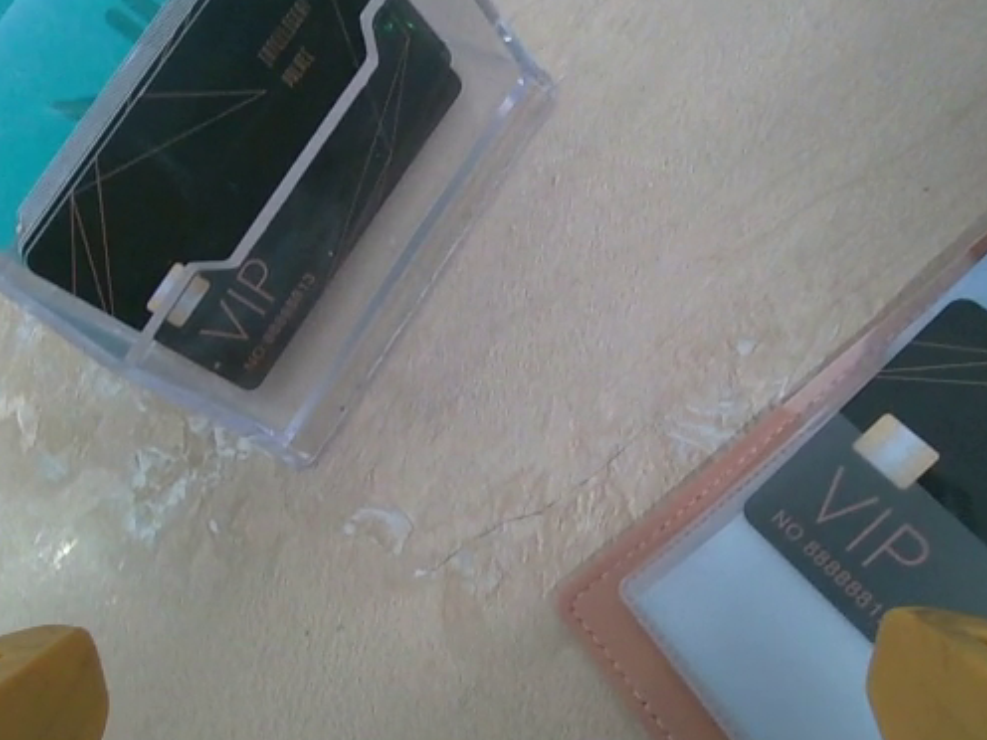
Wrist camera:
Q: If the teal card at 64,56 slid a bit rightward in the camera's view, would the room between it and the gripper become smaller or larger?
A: smaller
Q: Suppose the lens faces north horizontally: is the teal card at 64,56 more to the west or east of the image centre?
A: west
